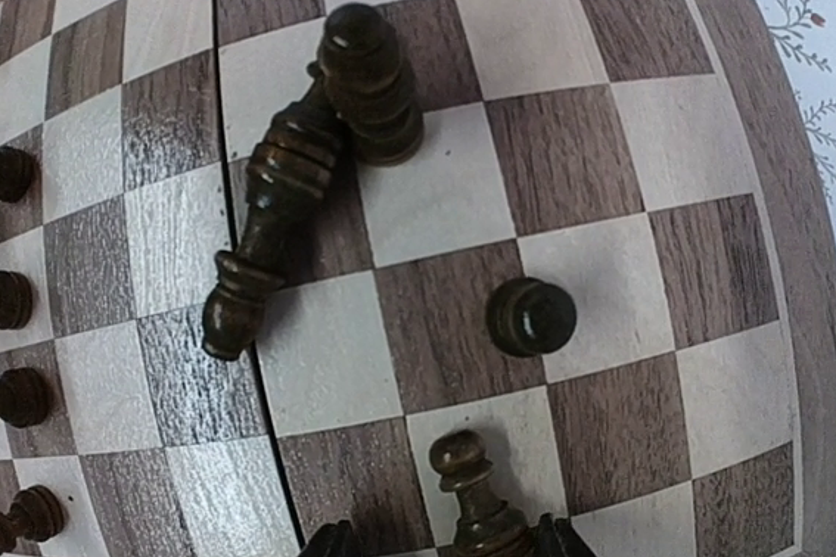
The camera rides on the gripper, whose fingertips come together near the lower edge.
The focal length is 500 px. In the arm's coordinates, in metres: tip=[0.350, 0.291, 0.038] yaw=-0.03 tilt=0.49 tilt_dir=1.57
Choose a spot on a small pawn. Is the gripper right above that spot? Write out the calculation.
Small pawn: pixel (494, 537)
Where the gripper would land: (442, 533)
Gap right in the image ≈ 0.010 m
Gap up in the image ≈ 0.003 m
Image right, in the arm's axes = (cos(yaw), sin(yaw)) = (cos(-0.03), sin(-0.03)) = (1.000, -0.030)
Image up, in the arm's axes = (-sin(yaw), cos(yaw)) = (0.030, 1.000)
Move = gap right × image right + gap up × image up = 0.010 × (1.000, -0.030) + 0.003 × (0.030, 1.000) = (0.010, 0.003) m
Goal = tip + move = (0.350, 0.291) + (0.010, 0.003) = (0.360, 0.294) m
Distance to move = √(0.010² + 0.003²) = 0.010 m
Lined up (within 0.02 m)? 0.010 < 0.02, so yes
